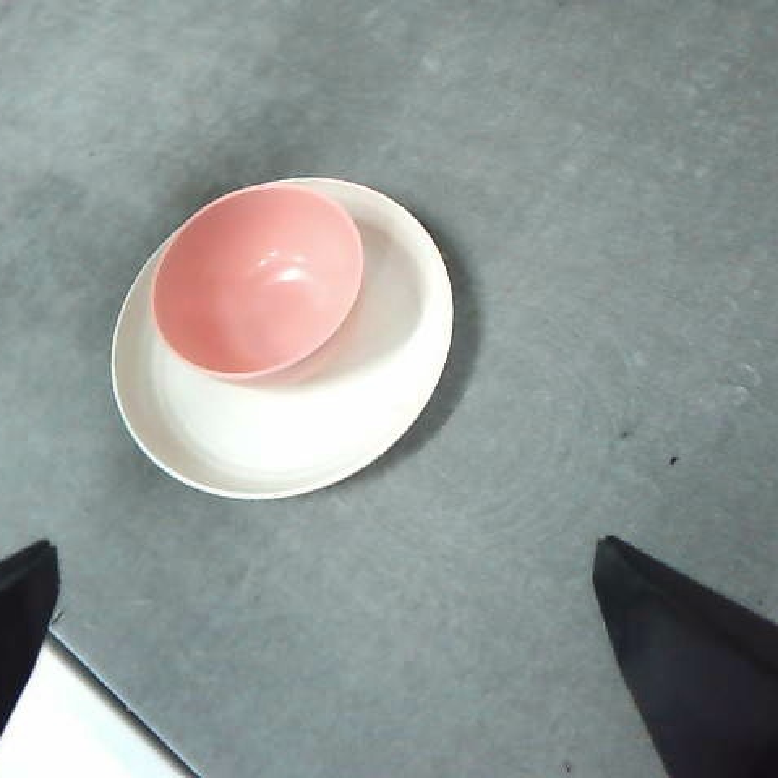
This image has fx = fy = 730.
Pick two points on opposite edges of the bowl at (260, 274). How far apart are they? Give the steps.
Physical size ≈ 11.8 cm
Opposite edges: (181, 356), (335, 202)
Apparent size = sqrt((335 - 181)^2 + (356 - 202)^2) = 218 px
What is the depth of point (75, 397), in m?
0.461
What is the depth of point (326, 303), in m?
0.417
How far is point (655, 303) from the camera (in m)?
0.388
